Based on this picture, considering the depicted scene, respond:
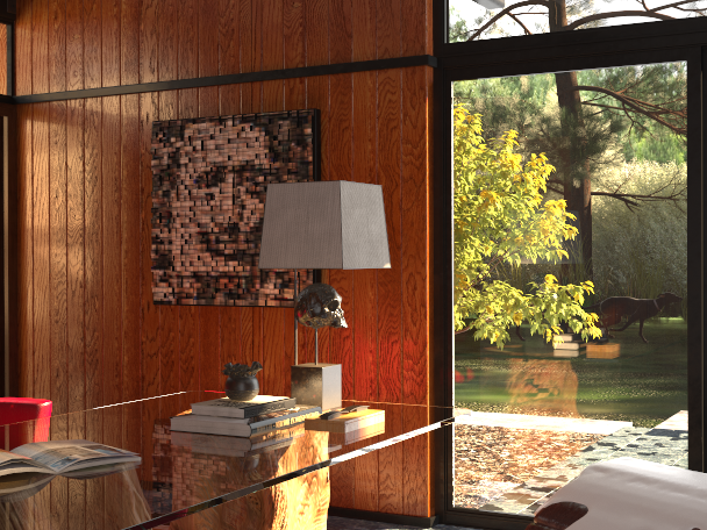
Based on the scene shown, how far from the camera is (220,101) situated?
482 cm

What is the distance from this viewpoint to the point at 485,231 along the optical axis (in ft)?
13.9

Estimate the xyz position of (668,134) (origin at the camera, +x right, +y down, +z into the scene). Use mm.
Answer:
(1202, -500, 3873)

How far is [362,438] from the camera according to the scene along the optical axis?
2805mm

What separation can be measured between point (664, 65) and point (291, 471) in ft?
7.70

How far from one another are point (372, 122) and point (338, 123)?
17 cm

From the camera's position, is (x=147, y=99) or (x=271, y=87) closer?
(x=271, y=87)

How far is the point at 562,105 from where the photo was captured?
4.08 metres

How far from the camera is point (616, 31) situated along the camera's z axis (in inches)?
156

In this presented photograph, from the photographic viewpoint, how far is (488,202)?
4.24 m

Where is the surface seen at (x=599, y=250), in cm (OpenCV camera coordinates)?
(97, -6, 401)

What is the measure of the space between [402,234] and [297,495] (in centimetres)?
150

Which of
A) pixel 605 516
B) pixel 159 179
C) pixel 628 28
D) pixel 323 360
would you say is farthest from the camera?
pixel 159 179

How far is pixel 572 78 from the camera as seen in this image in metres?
4.06

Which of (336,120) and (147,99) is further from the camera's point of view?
(147,99)

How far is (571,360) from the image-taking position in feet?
13.4

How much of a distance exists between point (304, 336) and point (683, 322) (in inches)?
65.2

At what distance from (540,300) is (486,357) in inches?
13.2

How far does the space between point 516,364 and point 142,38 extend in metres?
2.42

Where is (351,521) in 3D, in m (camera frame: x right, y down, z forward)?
(-0.01, 1.10, 4.43)

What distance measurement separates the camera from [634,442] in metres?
3.95

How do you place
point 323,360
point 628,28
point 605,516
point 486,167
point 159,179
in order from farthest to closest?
point 159,179, point 323,360, point 486,167, point 628,28, point 605,516
